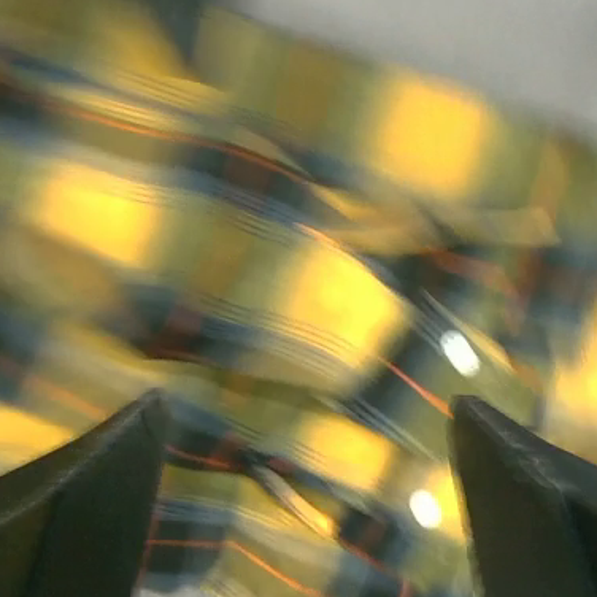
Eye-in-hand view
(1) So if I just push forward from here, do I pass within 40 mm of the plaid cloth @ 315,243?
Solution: no
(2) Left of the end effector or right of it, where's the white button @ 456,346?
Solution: right
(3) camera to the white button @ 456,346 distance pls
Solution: around 308 mm
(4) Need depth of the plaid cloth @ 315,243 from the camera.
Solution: around 287 mm
